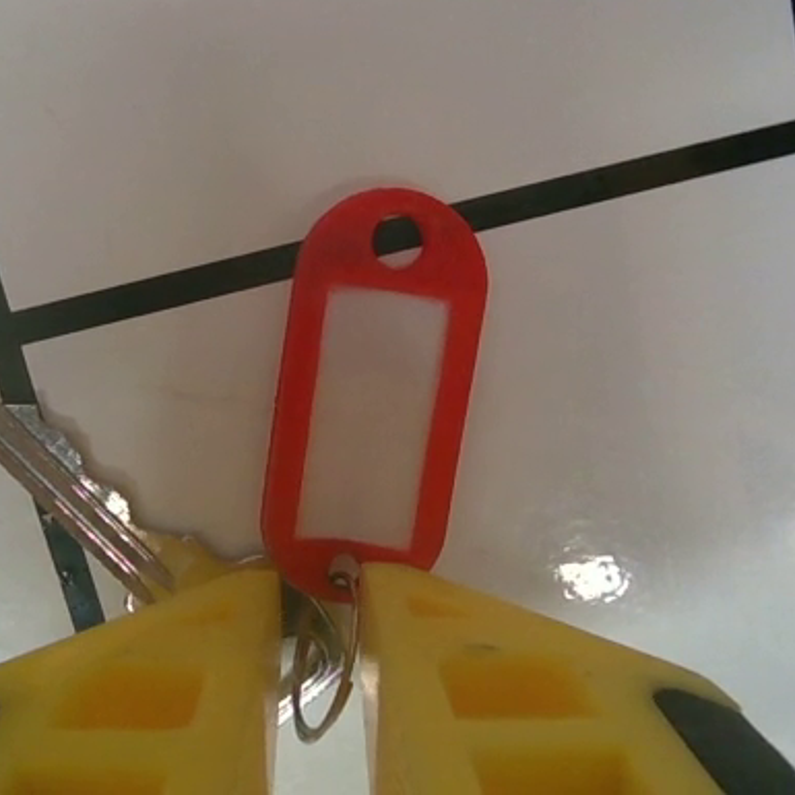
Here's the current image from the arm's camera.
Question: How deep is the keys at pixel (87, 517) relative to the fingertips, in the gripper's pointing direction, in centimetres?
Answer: about 0.8 cm

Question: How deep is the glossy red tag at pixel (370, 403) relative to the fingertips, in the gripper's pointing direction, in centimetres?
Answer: about 1.4 cm

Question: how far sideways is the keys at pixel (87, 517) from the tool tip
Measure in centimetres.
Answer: 2.8 cm to the left

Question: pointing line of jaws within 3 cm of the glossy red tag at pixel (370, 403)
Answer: yes

